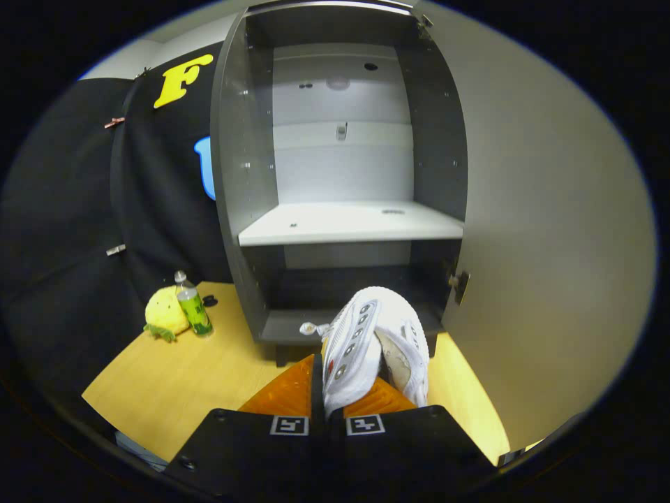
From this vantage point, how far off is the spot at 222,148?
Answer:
23.9 cm.
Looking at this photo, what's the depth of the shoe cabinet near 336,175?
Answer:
51.5 cm.
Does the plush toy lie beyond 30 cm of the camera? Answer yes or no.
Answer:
Yes.
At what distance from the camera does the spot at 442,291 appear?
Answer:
42.0 cm.
